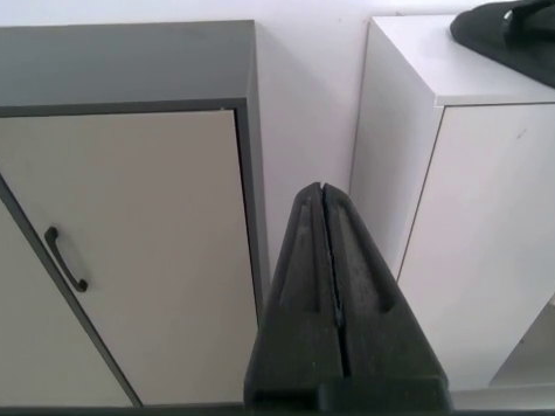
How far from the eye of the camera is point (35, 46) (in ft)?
1.42

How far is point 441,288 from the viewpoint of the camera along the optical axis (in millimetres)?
481

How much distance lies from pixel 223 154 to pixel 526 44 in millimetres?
298

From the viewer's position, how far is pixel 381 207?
496 mm

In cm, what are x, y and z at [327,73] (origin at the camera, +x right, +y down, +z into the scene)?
(7.3, -19.6, 56.2)

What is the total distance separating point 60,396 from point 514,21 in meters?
0.82

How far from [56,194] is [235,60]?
0.21 metres

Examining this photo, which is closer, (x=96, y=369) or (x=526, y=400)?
(x=96, y=369)

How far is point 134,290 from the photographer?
0.46 meters

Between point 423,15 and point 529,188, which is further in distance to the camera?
point 423,15

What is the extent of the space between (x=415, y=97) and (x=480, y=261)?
0.22 m

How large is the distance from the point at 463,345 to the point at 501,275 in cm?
17.3

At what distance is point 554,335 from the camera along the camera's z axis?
0.76m

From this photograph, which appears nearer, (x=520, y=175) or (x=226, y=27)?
(x=520, y=175)

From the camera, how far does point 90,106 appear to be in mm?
316

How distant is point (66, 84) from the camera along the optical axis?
1.132ft

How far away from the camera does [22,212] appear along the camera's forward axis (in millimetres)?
382

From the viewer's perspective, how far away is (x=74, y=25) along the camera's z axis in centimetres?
50.1

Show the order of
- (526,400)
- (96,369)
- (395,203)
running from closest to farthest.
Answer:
(395,203) < (96,369) < (526,400)

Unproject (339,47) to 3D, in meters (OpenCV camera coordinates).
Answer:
(0.086, -0.224, 0.537)

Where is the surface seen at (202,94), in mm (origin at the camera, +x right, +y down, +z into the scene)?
(-61, -93, 319)

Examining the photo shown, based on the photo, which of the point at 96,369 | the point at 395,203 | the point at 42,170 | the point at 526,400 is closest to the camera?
the point at 42,170

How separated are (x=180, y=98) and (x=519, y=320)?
21.70 inches
